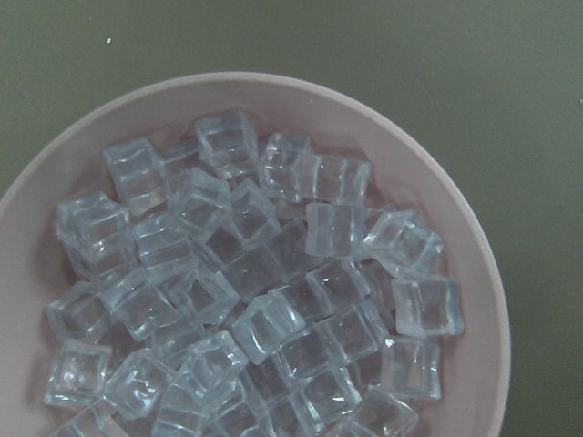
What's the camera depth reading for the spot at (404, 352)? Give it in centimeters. 18.0
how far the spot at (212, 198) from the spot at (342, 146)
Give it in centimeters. 6.0
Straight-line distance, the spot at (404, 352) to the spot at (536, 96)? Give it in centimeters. 18.6
